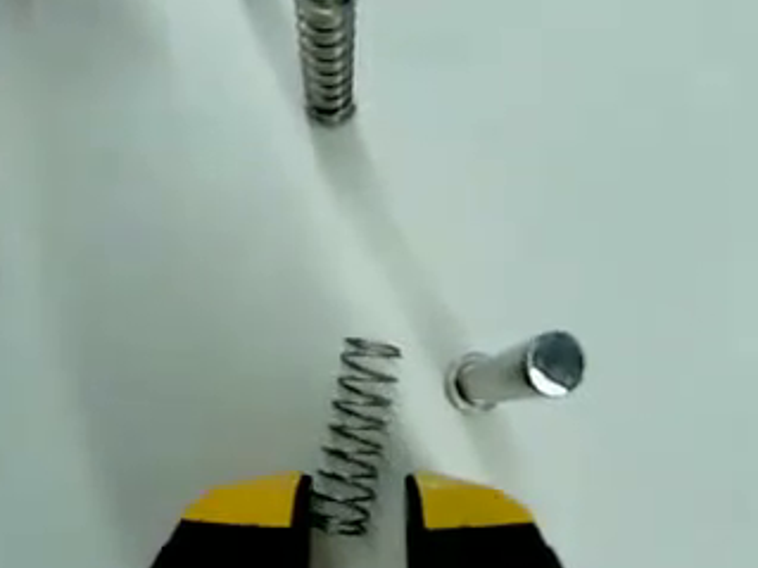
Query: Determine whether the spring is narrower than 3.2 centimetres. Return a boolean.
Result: True
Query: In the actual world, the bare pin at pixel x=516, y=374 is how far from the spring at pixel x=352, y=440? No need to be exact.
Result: ~6 centimetres.
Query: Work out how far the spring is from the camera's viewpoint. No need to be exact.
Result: ~12 centimetres.
